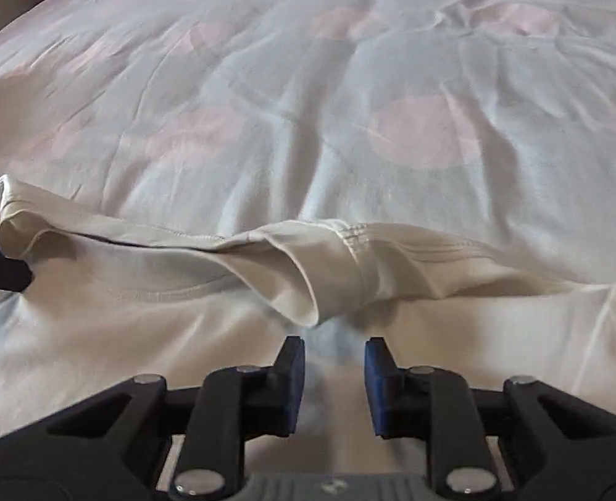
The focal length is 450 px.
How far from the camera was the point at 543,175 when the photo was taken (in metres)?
0.210

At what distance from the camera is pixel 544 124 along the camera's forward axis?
234mm

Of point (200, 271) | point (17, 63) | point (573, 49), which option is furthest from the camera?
point (17, 63)

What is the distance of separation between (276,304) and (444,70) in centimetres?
21.8

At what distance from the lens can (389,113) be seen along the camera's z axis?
0.267m

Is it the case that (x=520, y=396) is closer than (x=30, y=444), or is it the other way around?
(x=30, y=444)

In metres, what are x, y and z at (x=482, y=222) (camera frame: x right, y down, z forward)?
(0.079, -0.012, 0.200)

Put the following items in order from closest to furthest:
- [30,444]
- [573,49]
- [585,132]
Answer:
1. [30,444]
2. [585,132]
3. [573,49]

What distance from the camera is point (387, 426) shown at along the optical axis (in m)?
0.094

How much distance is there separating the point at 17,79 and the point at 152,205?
0.414 m

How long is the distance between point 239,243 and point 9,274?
14.8 cm

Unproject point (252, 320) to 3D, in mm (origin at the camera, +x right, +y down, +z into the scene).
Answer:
(-21, 27, 175)

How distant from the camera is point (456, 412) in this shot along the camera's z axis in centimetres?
7.8

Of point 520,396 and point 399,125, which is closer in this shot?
point 520,396

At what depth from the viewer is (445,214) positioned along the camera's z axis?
208mm

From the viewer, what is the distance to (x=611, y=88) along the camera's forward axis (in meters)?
0.246

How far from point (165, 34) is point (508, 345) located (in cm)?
46.3

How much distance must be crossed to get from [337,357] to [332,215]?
85mm

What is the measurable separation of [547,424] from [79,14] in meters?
0.818

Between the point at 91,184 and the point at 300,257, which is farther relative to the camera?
the point at 91,184

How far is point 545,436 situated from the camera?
0.064 metres

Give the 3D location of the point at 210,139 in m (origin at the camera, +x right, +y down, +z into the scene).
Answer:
(-0.063, -0.071, 0.288)

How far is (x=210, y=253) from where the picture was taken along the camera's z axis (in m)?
0.176
